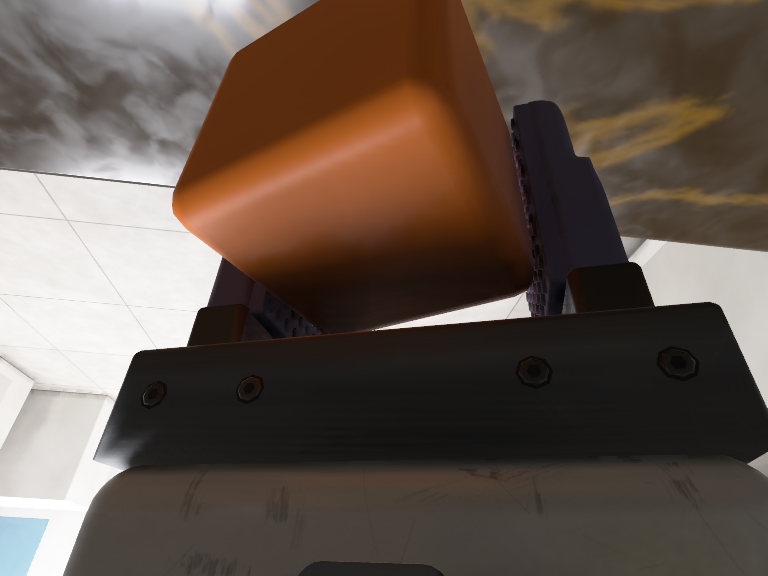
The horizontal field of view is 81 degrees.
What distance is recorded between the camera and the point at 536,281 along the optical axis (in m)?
0.091

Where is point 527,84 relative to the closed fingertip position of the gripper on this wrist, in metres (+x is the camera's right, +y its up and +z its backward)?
(0.070, 0.081, -0.117)

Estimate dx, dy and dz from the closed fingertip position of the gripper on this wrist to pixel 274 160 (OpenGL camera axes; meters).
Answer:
(-0.024, -0.013, 0.065)

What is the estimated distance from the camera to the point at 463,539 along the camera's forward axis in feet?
0.169

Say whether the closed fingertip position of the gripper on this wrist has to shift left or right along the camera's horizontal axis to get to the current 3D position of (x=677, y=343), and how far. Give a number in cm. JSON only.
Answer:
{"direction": "right", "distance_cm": 3.0}

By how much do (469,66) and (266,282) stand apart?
0.168 ft

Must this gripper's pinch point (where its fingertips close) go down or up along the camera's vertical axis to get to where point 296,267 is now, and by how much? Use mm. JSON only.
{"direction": "down", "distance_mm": 27}

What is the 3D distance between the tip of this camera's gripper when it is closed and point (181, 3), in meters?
0.178

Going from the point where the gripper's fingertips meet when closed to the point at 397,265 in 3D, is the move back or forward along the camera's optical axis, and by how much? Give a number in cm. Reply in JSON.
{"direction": "back", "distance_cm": 4.9}

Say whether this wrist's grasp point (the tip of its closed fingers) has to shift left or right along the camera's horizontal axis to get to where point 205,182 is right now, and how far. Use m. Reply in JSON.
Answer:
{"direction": "left", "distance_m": 0.036}

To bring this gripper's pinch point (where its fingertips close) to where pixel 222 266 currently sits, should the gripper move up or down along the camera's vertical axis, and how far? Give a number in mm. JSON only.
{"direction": "down", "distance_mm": 26}

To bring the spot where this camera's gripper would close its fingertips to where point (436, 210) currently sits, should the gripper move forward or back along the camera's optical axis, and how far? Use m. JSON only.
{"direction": "back", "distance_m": 0.061}

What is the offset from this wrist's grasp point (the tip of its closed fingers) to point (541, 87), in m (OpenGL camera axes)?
(0.078, 0.080, -0.119)

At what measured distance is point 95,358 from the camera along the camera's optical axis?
2676mm

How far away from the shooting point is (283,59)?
0.255 ft

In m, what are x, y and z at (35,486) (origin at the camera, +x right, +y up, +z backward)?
(-2.208, -1.258, -2.829)

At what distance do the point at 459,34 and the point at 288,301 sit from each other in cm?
5.6

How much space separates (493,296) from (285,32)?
0.210 ft

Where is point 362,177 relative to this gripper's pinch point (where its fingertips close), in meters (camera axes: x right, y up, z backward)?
(-0.012, -0.015, 0.066)

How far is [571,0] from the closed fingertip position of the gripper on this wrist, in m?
0.155
